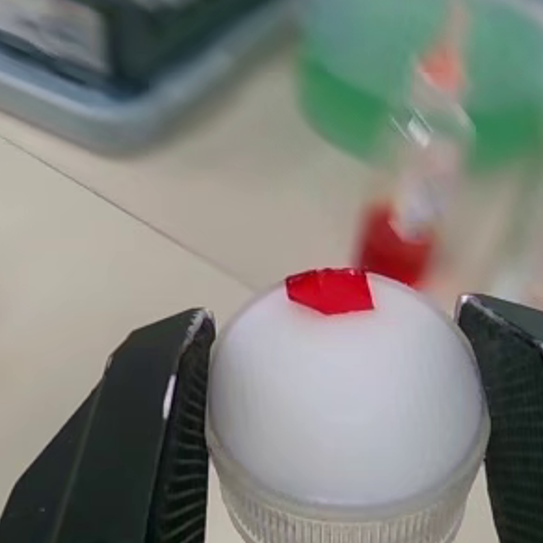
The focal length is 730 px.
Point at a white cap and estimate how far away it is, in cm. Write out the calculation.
Pixel: (348, 411)
Endpoints: (209, 428), (488, 428)
Apparent size = 488 - 209 = 279 px
Real size ≈ 3.4 cm
Distance = focal length × real size / apparent size = 730 × 3.4 / 279 = 8.9 cm
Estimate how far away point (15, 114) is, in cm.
43.4
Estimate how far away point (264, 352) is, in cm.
9.4
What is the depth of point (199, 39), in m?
0.445
